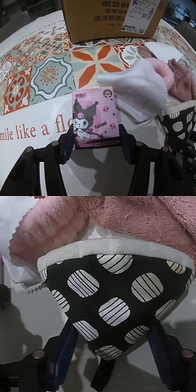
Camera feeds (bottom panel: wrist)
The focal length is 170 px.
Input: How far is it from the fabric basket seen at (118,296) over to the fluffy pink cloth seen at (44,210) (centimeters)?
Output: 7.3 cm
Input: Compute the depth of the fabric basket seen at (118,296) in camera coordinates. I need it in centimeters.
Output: 8.5 cm
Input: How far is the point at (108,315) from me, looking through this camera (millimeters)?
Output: 91 mm
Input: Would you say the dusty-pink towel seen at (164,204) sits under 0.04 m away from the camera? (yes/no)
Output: No
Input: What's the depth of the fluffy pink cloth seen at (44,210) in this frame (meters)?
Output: 0.096 m
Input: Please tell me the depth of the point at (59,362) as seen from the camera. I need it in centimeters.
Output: 8.0 cm
